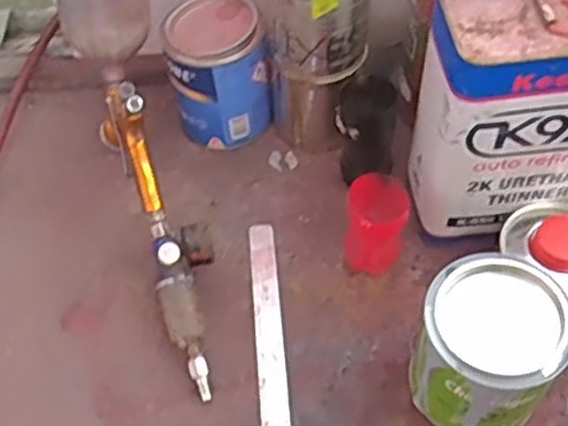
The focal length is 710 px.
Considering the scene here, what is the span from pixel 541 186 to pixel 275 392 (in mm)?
303

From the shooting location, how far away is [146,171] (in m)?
0.696

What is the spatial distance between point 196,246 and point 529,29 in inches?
13.31

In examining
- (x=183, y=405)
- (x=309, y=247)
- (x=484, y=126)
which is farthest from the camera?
(x=309, y=247)

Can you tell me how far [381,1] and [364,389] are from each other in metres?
0.435

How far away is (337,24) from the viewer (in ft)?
2.210

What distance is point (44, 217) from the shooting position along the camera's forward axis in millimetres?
776

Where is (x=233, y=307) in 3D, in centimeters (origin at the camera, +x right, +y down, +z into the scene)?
(-5.0, 9.2, 69.4)

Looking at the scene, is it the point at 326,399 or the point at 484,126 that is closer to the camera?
the point at 484,126

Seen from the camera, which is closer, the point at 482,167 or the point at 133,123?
the point at 482,167

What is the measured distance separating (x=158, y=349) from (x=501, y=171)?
0.352 meters

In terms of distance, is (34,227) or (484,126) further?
(34,227)

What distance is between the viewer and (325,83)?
0.727 meters

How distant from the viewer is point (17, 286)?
2.351ft

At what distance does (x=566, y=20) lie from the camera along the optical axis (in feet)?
1.801

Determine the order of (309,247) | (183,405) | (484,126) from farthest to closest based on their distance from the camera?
(309,247)
(183,405)
(484,126)

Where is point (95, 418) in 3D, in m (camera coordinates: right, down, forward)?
(-0.169, 0.184, 0.632)

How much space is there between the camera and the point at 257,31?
736 millimetres

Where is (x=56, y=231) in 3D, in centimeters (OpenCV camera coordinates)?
(-24.6, 2.0, 76.3)

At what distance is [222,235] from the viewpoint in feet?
2.463

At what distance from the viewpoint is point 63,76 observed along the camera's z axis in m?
0.865

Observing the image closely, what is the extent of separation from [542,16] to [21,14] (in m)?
0.675

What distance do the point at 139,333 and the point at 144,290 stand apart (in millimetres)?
50
